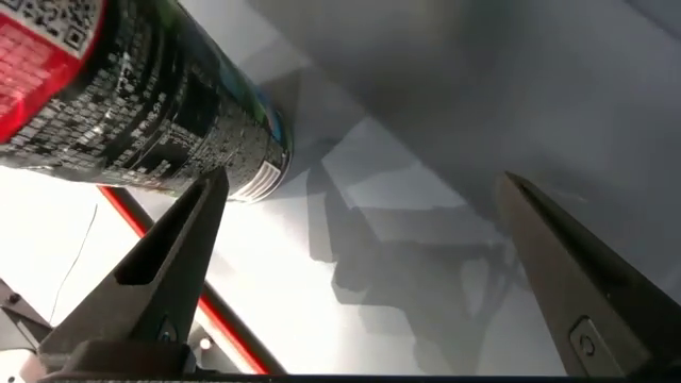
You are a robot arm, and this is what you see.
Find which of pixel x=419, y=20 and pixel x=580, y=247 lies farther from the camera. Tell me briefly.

Pixel x=419, y=20 is more distant.

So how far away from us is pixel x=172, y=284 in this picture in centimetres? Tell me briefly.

About 8.3 centimeters from the camera.

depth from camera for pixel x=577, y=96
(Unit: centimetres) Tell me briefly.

Somewhere near 20.9 centimeters.

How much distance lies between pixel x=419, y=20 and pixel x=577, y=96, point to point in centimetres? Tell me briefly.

About 10.7 centimeters apart.

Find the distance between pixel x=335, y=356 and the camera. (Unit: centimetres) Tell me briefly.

Its depth is about 20.8 centimeters.

